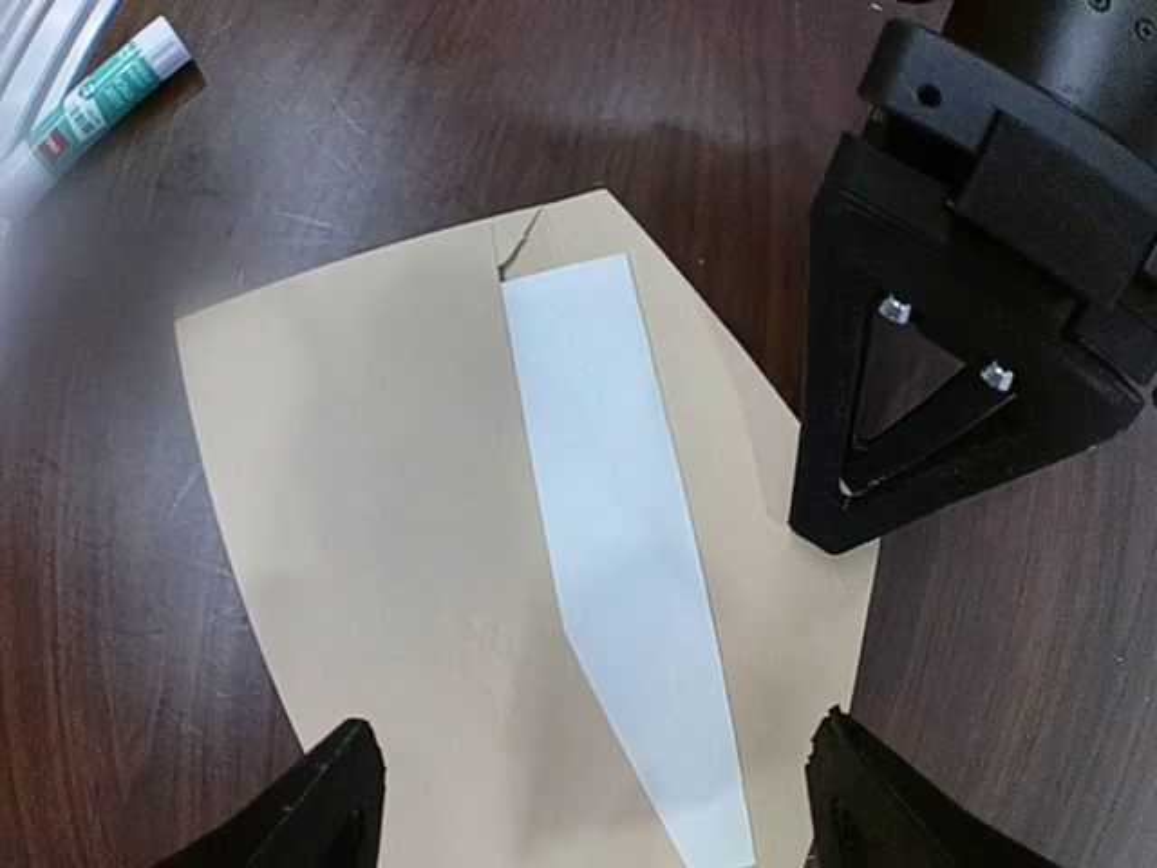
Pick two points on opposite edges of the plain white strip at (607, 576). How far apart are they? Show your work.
True span ≈ 3.9 cm
Endpoints: (555, 587), (699, 557)
Apparent span = √((699 - 555)² + (587 - 557)²) = 147 px
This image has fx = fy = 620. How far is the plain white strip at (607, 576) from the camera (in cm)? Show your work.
Distance from the camera = focal length × true span / apparent span = 620 × 3.9 / 147 = 16.4 cm
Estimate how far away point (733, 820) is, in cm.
16.1
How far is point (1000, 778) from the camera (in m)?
0.18
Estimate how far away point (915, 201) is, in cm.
8.3
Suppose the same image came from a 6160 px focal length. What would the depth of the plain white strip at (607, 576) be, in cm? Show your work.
Distance from the camera = focal length × true span / apparent span = 6160 × 3.9 / 147 = 163.4 cm
